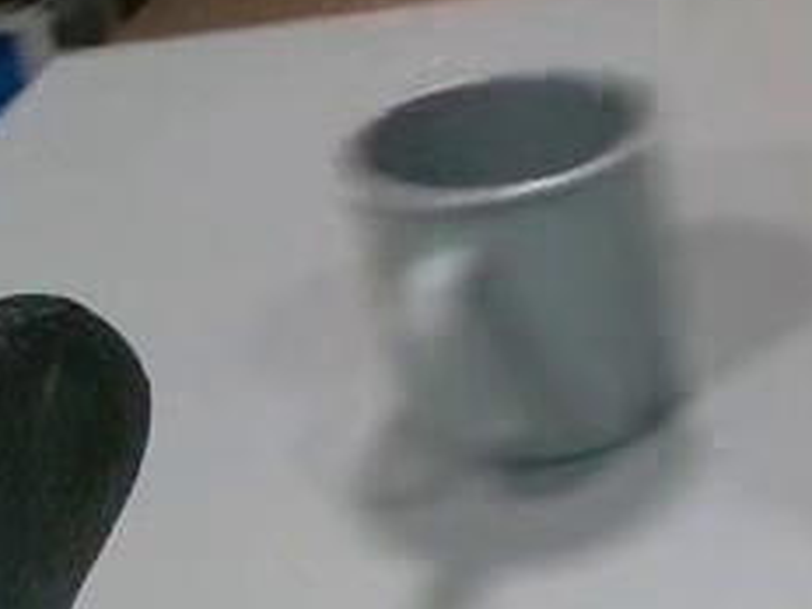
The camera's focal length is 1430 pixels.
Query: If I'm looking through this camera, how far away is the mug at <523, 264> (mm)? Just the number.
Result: 327
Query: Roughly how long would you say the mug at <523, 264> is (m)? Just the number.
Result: 0.105
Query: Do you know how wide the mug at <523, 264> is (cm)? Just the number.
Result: 7.1
